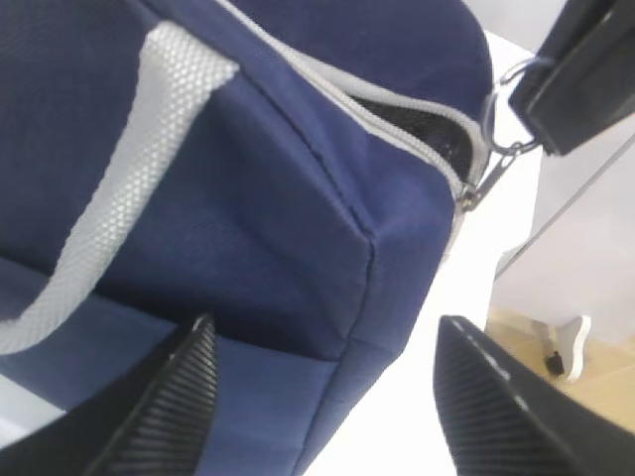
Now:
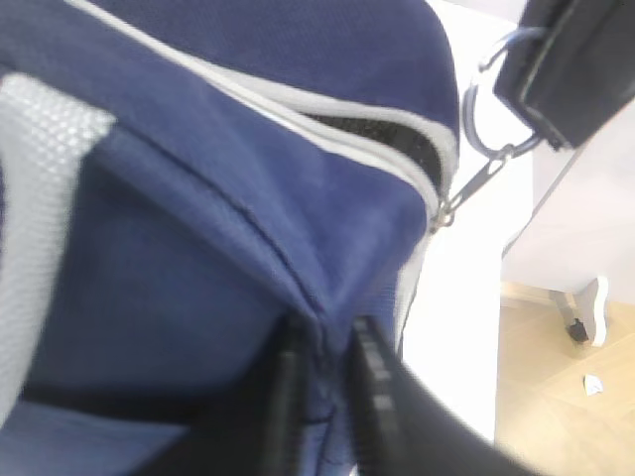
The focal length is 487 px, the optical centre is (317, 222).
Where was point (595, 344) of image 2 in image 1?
[570, 379]
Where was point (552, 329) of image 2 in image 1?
[530, 359]
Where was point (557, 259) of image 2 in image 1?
[545, 291]
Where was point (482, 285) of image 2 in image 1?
[475, 288]
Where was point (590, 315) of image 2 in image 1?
[570, 351]
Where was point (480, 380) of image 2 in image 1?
hidden
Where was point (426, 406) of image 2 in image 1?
on the gripper
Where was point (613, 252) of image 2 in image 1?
[601, 292]
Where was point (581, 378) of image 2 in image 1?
hidden
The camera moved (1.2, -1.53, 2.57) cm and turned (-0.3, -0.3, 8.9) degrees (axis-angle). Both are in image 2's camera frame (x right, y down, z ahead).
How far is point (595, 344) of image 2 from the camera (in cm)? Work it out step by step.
Match in image 1: (570, 379)
Lens distortion: small
Without the rotation = (570, 379) rotated by (0.3, 0.3, -8.9) degrees = (594, 335)
Disparity in y = 335 - 344 = -9 px, too small to triangulate
Depth ≈ 127.3 cm
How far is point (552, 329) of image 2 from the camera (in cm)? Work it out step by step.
Match in image 1: (530, 359)
Lens distortion: small
Without the rotation = (530, 359) rotated by (0.3, 0.3, -8.9) degrees = (551, 322)
Disparity in y = 322 - 329 = -7 px, too small to triangulate
Depth ≈ 129.5 cm
